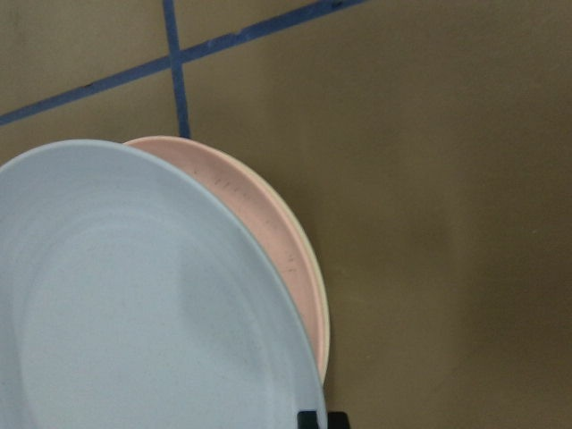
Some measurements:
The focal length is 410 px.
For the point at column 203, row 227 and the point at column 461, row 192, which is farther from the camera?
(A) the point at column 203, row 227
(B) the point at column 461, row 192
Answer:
B
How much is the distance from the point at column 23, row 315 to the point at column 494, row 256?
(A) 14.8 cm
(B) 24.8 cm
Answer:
B
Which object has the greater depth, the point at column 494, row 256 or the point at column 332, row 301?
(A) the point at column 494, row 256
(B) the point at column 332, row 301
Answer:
B
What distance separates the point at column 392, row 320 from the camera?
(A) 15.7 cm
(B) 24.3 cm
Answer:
B
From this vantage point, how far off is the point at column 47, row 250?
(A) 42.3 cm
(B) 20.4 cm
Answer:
B
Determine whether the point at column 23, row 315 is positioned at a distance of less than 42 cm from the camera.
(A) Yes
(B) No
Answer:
A
